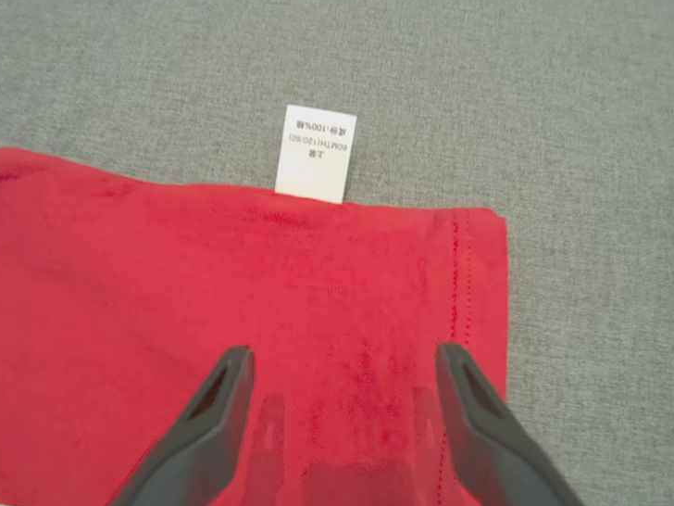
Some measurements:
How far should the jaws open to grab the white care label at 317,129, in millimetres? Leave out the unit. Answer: 25
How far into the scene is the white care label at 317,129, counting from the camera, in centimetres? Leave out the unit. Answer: 16.5
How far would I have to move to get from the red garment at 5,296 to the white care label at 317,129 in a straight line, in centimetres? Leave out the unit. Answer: 12.8
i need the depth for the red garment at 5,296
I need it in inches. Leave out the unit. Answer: 6.4
